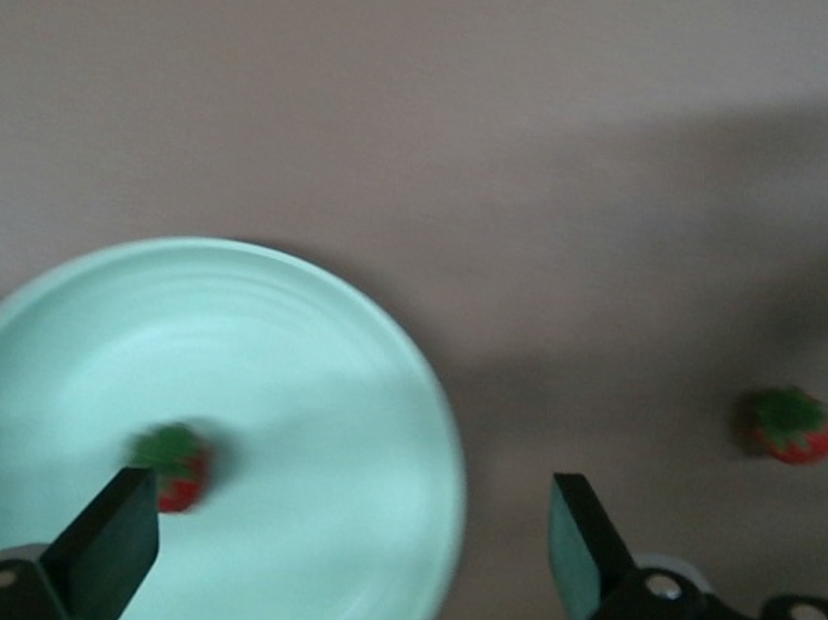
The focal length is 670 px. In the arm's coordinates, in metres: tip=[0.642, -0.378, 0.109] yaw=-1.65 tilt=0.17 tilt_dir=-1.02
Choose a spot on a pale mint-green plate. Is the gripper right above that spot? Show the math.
Pale mint-green plate: at (305, 353)
Going straight down, the gripper lands at: (336, 414)
Offset right in the image ≈ -0.012 m
Offset up in the image ≈ 0.024 m
Image right, in the arm's axes = (cos(yaw), sin(yaw)) = (cos(-1.65), sin(-1.65)) = (-0.079, -0.997)
Image up, in the arm's axes = (-sin(yaw), cos(yaw)) = (0.997, -0.079)
Move = offset right * image right + offset up * image up = -0.012 * (-0.079, -0.997) + 0.024 * (0.997, -0.079) = (0.025, 0.010) m
Target = tip + move = (0.642, -0.378) + (0.025, 0.010) = (0.667, -0.368) m
Length of the move = sqrt(0.025^2 + 0.010^2) = 0.027 m
Lined up (within 0.02 m)? 0.027 >= 0.02, so no
